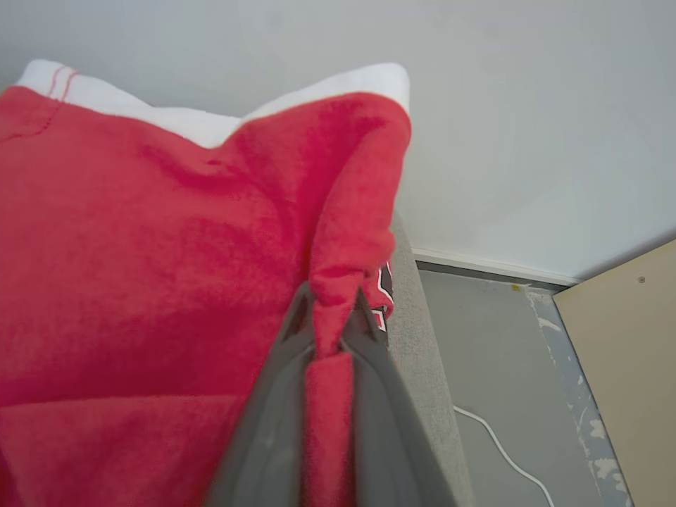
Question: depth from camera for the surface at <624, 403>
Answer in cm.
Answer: Estimated at 67.2 cm.

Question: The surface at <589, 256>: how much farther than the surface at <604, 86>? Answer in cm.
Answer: Estimated 30.0 cm.

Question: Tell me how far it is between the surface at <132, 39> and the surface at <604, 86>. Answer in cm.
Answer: I'd say 49.6 cm.

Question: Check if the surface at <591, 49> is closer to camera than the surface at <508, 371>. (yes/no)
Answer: yes

